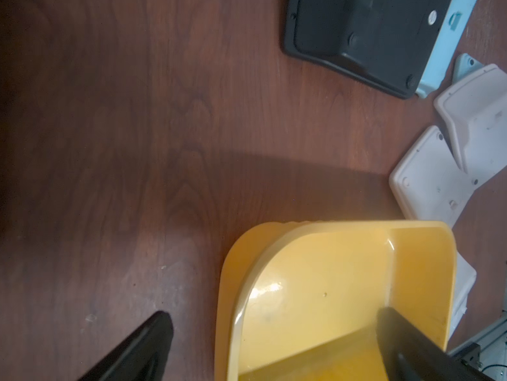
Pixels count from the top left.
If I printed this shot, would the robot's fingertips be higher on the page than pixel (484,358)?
Yes.
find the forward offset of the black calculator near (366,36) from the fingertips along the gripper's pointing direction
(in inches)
Something like 6 inches.
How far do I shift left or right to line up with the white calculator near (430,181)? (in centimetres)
20 centimetres right, more or less.
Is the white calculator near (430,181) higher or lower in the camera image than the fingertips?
The white calculator near (430,181) is higher in the camera image.
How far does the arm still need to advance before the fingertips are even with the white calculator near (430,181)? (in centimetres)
19 centimetres from the fingertips.
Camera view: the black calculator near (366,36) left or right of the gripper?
Right, as far as I can tell.
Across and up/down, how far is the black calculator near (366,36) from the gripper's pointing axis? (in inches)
Shift 3 inches right and 4 inches up.
